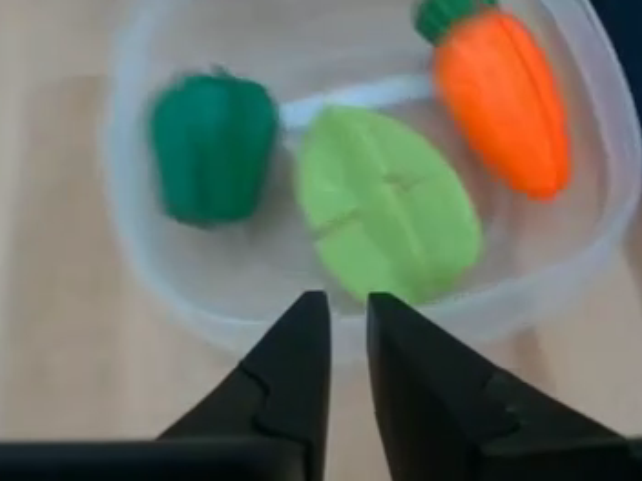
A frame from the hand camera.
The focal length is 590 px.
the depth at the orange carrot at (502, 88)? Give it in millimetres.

199mm

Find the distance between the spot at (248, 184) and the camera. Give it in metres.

0.200m

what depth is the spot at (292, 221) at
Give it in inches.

9.0in

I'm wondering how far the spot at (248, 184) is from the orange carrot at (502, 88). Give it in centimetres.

9.2cm

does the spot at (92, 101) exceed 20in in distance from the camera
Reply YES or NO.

NO

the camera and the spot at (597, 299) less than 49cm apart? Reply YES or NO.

YES

